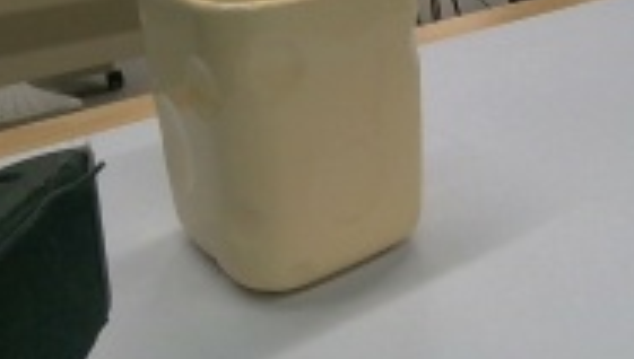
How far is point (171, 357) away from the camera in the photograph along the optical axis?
0.822 feet

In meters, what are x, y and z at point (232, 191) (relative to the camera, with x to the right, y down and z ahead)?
(-0.028, 0.004, 0.251)

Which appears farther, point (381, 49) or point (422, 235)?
point (422, 235)

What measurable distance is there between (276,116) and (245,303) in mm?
76

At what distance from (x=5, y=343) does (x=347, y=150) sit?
7.42 inches

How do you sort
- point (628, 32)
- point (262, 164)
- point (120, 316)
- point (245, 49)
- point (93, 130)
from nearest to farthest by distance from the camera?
point (245, 49), point (262, 164), point (120, 316), point (93, 130), point (628, 32)

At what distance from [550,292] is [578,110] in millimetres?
173

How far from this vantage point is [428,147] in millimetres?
374

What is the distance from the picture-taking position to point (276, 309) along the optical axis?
0.879ft

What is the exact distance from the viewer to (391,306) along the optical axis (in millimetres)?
263

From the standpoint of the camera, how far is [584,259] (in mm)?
277

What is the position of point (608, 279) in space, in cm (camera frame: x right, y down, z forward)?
(10.7, 3.7, 26.5)

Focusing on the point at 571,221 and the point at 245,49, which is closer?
the point at 245,49

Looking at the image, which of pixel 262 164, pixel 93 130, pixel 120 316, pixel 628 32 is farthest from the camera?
pixel 628 32

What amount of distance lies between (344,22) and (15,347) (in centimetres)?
17.7

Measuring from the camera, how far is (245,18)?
21.7 cm

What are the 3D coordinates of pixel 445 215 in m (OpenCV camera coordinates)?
(0.056, 0.015, 0.315)

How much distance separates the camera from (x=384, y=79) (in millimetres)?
253

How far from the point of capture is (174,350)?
254mm

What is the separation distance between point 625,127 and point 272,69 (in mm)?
231

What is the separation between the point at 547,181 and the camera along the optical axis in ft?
1.091

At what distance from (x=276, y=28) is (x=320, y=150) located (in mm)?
47

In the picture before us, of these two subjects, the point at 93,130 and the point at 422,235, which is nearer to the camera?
the point at 422,235
